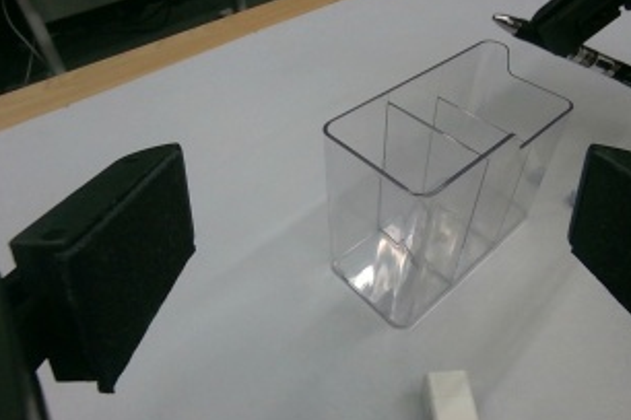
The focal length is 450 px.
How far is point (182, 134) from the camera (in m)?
0.36
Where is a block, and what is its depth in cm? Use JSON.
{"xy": [450, 402], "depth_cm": 19.0}
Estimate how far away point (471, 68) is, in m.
0.26
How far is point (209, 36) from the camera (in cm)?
51.6
